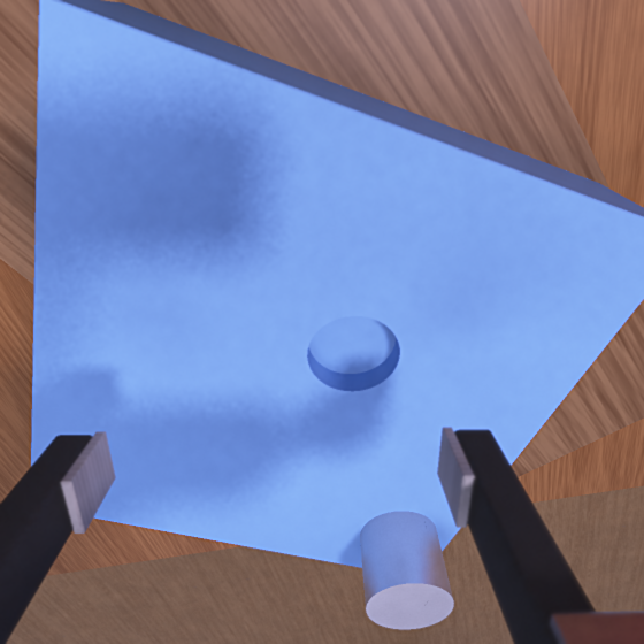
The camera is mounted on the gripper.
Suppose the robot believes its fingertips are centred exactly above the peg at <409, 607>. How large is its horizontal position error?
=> 0.127 m
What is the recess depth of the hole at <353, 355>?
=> 0.010 m
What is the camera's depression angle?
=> 58 degrees
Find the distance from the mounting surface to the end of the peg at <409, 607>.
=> 0.033 m
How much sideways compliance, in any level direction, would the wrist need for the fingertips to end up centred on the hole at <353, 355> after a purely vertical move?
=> 0.026 m
